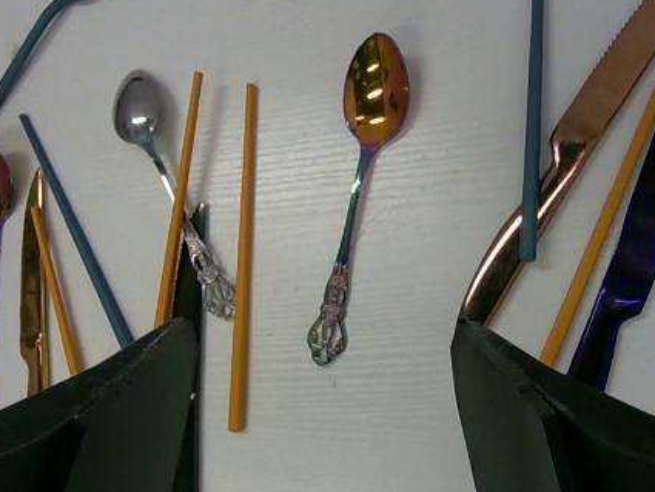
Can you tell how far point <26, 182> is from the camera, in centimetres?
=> About 38.7 cm
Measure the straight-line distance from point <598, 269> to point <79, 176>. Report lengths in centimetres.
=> About 29.7 cm
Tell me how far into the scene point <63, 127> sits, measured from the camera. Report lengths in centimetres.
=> About 38.0 cm
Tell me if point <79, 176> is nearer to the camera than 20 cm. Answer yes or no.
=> No
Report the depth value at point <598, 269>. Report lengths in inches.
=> About 10.5 in
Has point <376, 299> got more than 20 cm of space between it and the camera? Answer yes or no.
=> Yes
